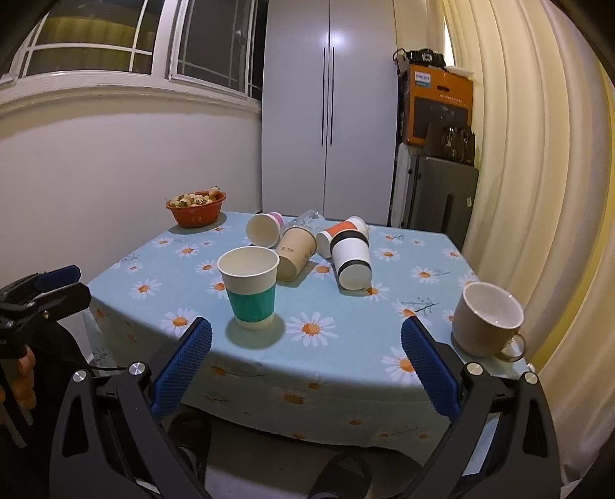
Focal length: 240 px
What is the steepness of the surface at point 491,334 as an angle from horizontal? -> ~87 degrees
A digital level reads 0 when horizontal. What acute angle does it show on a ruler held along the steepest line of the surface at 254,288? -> ~83 degrees
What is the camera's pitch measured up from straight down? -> ~64 degrees
